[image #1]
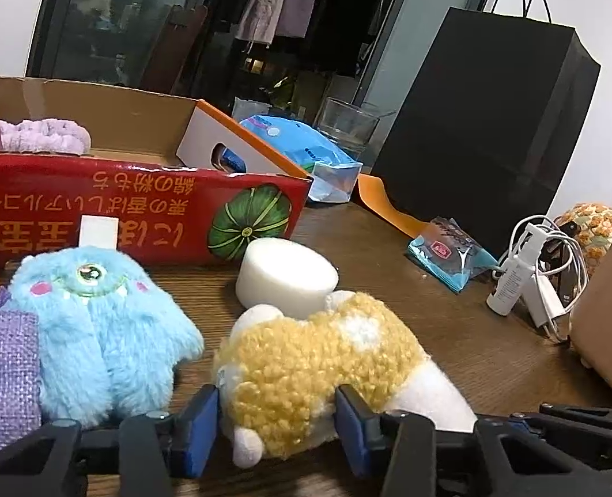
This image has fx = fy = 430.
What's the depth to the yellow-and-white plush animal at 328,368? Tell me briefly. Looks like 14.7 centimeters.
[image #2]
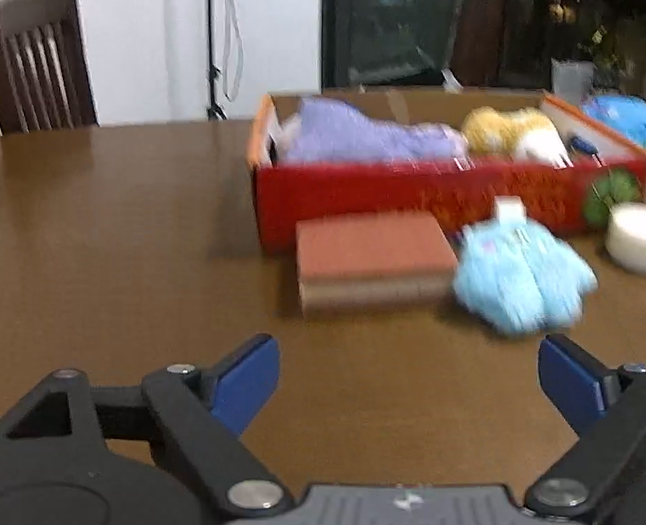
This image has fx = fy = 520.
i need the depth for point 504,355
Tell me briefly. Point 504,355 sits about 28.2 centimeters away.
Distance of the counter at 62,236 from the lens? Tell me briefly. 42.0 centimeters, roughly.
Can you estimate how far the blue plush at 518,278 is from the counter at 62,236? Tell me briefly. They're about 36.8 centimeters apart.
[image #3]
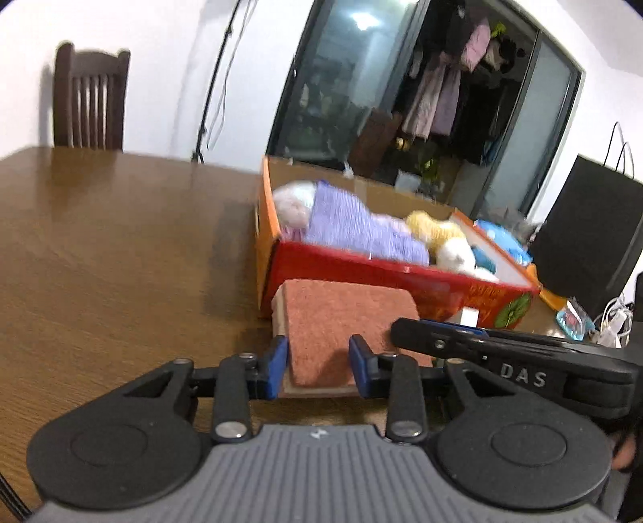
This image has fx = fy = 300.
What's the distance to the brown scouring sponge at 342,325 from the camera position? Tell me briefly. About 16.6 centimeters from the camera.
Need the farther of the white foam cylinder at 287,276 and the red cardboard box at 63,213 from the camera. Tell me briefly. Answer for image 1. The more distant is the white foam cylinder.
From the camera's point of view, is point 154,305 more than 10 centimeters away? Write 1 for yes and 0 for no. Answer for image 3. 1
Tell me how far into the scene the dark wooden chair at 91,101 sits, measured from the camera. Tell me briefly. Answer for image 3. Somewhere near 52.7 centimeters.
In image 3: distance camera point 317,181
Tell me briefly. Approximately 40.2 centimeters.
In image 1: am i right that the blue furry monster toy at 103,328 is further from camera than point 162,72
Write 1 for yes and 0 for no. 0
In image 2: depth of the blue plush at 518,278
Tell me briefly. 29.8 centimeters, roughly.
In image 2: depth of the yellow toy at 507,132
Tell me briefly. 50.0 centimeters or so.
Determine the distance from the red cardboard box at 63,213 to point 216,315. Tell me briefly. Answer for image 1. 10.3 centimeters
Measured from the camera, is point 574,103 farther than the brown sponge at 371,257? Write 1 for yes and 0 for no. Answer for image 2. 1
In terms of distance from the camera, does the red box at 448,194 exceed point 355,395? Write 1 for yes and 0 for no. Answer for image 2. 1
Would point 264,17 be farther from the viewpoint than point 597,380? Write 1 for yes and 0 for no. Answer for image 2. 1
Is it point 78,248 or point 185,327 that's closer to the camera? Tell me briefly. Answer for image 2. Point 185,327, by the look of it.
